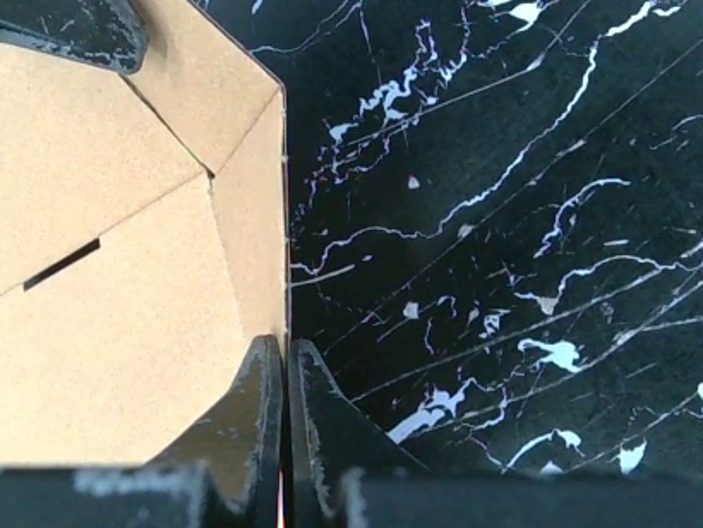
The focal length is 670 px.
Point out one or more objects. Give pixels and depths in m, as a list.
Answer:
- box (47, 222): 0.233 m

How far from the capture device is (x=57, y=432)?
268 mm

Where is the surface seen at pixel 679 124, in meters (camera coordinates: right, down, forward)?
(0.111, -0.048, 0.237)

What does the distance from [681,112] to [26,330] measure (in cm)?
26.2

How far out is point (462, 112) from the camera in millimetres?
256

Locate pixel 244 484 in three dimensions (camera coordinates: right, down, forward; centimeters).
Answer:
(-1.2, 2.4, 7.1)

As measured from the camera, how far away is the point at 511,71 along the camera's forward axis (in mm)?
252

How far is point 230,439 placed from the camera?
8.7 cm

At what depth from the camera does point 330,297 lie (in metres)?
0.27

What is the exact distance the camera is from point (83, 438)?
0.26 meters

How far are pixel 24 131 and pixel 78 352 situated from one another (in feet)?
0.30

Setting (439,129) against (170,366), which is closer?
(170,366)

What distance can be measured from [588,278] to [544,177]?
3.9cm

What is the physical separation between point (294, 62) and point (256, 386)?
0.637 ft

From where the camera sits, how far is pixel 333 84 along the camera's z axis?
27.0 centimetres

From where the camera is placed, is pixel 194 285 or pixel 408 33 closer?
pixel 194 285

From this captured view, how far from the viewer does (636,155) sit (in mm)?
240

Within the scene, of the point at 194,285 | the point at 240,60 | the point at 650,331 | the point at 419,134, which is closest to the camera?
the point at 240,60
